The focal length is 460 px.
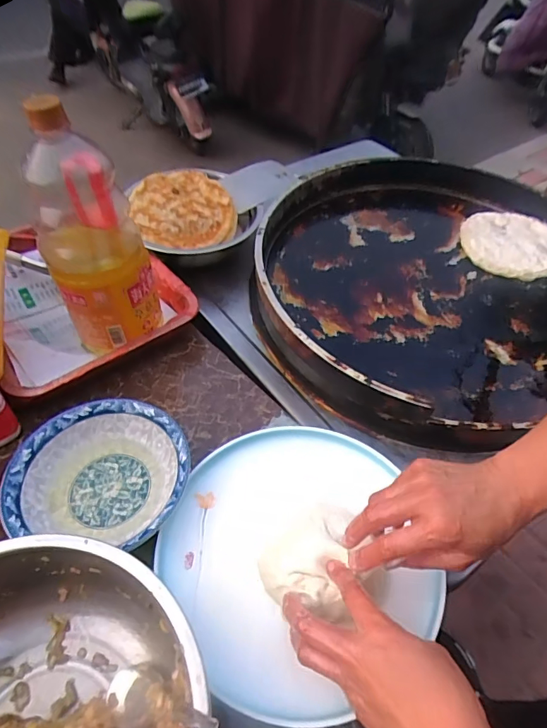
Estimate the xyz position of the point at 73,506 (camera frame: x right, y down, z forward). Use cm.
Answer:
(-20.3, 14.5, 47.2)

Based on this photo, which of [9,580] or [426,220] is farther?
[426,220]

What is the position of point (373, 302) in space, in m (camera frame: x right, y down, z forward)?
(0.148, -0.091, 0.688)

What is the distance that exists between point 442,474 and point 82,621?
1.095 feet

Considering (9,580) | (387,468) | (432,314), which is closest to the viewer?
(9,580)

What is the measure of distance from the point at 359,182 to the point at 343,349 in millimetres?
400

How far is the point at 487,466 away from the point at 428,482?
0.180 ft

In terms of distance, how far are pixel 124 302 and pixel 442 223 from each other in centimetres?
57.7

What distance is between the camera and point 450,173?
83.6 cm

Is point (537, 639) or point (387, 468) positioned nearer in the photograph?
point (387, 468)

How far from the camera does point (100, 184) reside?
1.684 ft

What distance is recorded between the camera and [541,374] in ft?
2.003

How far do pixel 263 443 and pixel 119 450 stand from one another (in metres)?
0.160

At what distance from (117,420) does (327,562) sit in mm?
269

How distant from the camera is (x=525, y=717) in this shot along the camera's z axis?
817mm

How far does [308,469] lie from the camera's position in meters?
0.496

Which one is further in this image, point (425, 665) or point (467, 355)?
point (467, 355)

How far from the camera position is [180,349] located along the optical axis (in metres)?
0.641

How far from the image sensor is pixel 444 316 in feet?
2.221

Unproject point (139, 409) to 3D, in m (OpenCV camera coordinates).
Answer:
(-0.146, 0.049, 0.507)

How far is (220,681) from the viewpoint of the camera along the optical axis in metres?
0.362

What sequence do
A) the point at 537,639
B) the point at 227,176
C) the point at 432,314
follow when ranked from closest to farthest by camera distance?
the point at 432,314 < the point at 227,176 < the point at 537,639

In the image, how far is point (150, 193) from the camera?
2.479 ft
